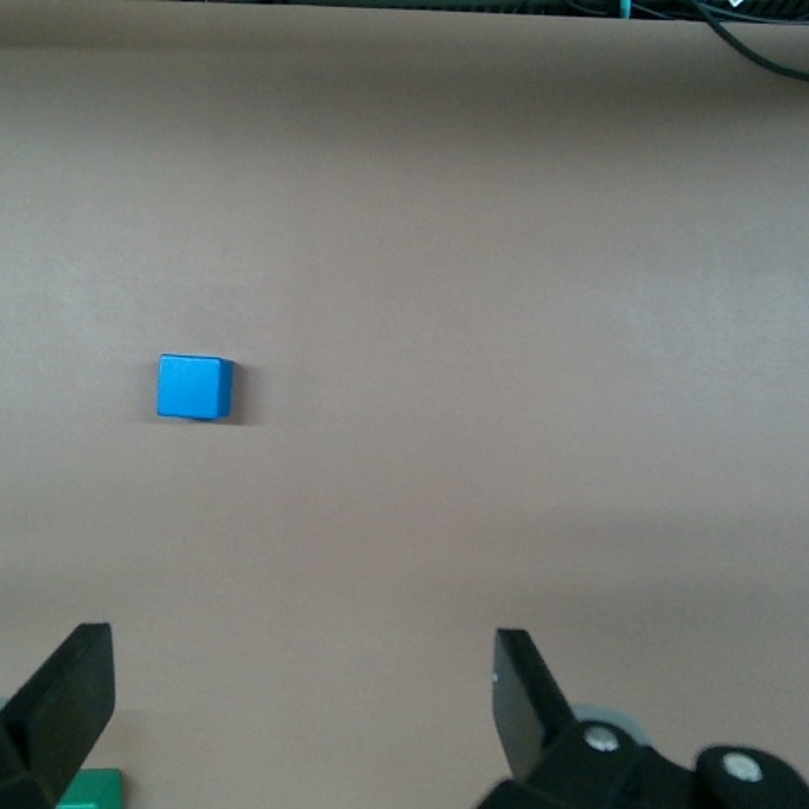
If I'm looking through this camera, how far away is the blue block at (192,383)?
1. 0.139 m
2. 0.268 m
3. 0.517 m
3. 0.517 m
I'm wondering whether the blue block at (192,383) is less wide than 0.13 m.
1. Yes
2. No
1. Yes
